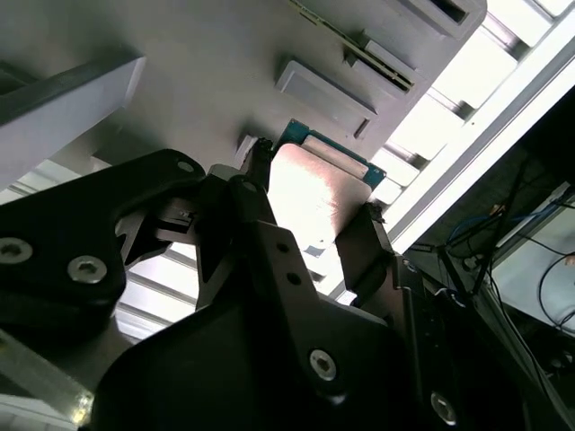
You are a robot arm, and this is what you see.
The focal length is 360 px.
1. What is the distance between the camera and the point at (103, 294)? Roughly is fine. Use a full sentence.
The point at (103, 294) sits 6 cm from the camera.
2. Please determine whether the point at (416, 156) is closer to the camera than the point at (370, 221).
no
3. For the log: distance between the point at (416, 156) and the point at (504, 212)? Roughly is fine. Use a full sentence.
The straight-line distance between the point at (416, 156) and the point at (504, 212) is 100 cm.
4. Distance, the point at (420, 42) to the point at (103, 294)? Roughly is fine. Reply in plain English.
Straight-line distance, the point at (420, 42) to the point at (103, 294): 19 cm.
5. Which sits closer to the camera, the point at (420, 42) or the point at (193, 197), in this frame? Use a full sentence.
For the point at (420, 42) versus the point at (193, 197), closer to the camera is the point at (193, 197).
